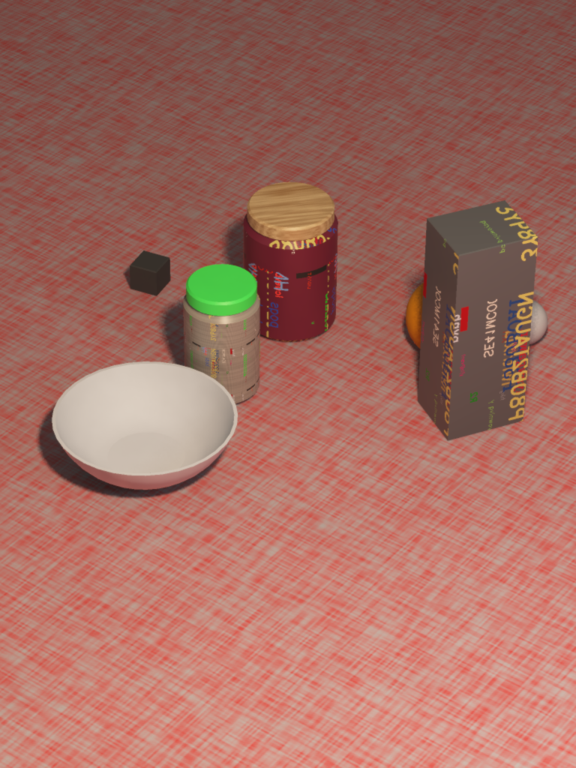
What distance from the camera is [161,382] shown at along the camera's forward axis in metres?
2.213

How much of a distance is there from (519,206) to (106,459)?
567 mm

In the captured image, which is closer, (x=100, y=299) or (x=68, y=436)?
(x=68, y=436)

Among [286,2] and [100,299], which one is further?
[286,2]

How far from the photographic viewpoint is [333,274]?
2295 millimetres

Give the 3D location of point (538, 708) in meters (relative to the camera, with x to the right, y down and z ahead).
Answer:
(0.194, 0.251, 1.937)

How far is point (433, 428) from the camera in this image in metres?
2.216

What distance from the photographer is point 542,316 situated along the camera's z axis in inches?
90.35

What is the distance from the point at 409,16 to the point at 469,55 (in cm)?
10.7

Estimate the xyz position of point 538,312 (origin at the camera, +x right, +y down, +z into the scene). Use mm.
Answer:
(230, -66, 2293)

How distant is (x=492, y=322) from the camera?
2141 mm

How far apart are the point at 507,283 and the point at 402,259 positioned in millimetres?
316

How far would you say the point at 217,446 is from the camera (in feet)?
7.068

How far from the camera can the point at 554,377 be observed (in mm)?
2277

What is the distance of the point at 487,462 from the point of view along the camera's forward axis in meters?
2.179

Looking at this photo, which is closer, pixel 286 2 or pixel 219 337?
pixel 219 337

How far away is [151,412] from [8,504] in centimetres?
16.3
